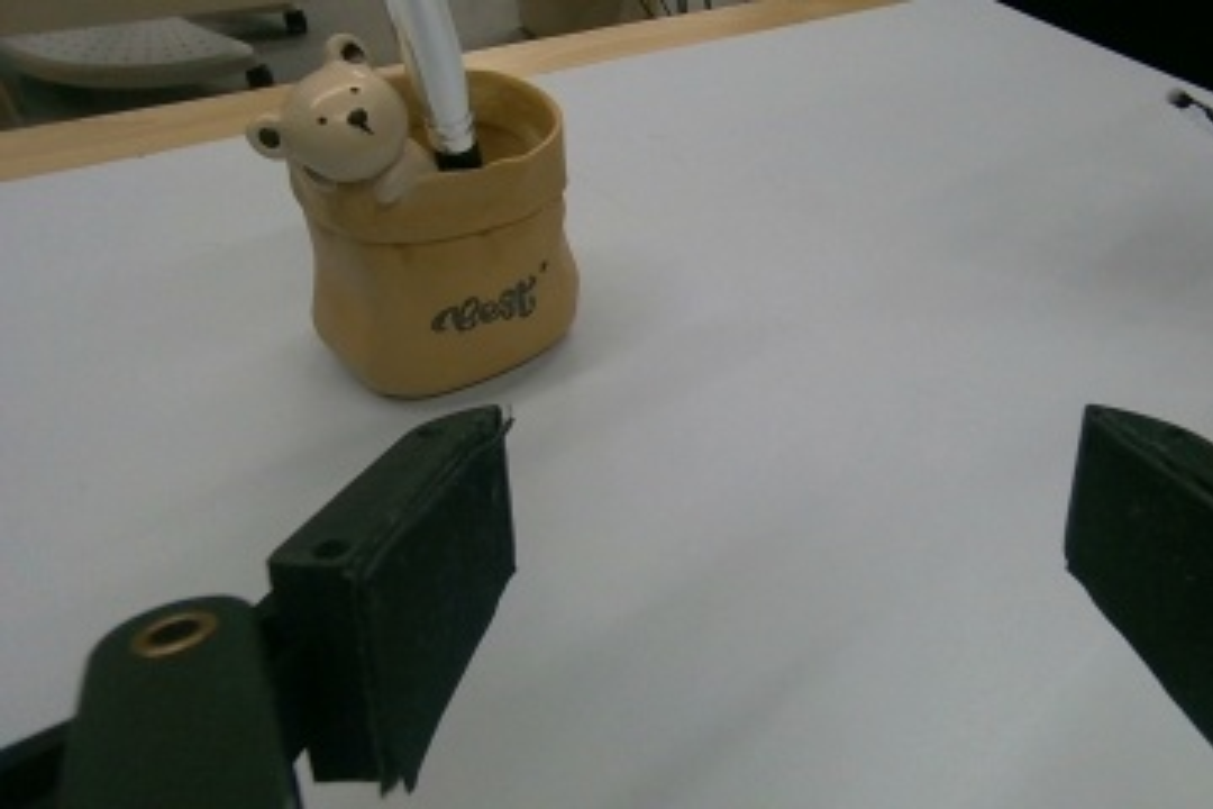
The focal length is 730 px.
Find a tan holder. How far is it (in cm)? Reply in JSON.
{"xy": [443, 267], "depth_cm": 20.7}
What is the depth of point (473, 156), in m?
0.198
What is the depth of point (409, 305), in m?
0.210
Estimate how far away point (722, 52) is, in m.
0.468
